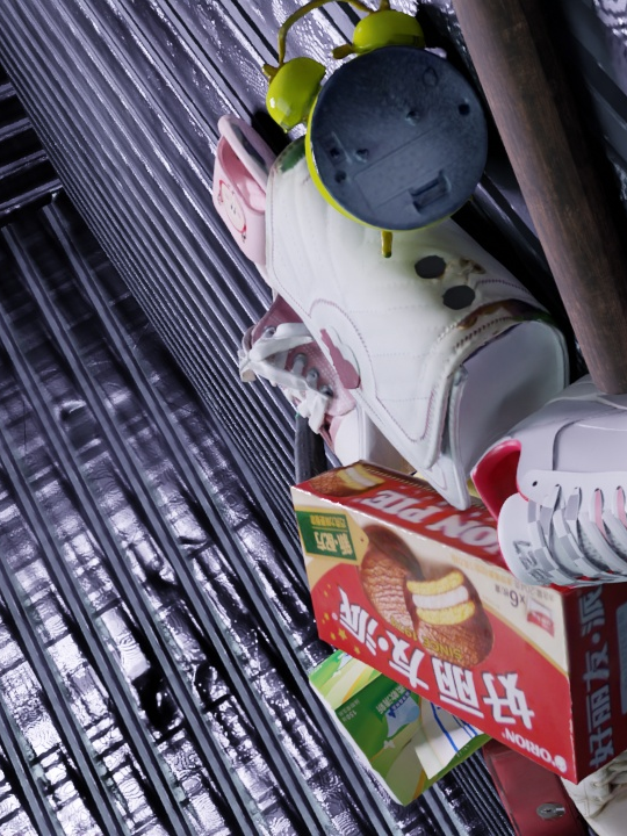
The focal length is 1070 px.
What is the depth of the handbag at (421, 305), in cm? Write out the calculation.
Edges: (278, 155), (535, 412)
Physical size across the line of sight ≈ 20.5 cm
Apparent size = √((535 - 278)² + (412 - 155)²) = 363 px
Depth = focal length × physical size / apparent size = 1070 × 20.5 / 363 = 60.4 cm
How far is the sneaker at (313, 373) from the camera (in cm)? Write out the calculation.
Edges: (258, 320), (410, 472)
Physical size across the line of sight ≈ 15.4 cm
Apparent size = √((410 - 258)² + (472 - 320)²) = 215 px
Depth = focal length × physical size / apparent size = 1070 × 15.4 / 215 = 76.6 cm
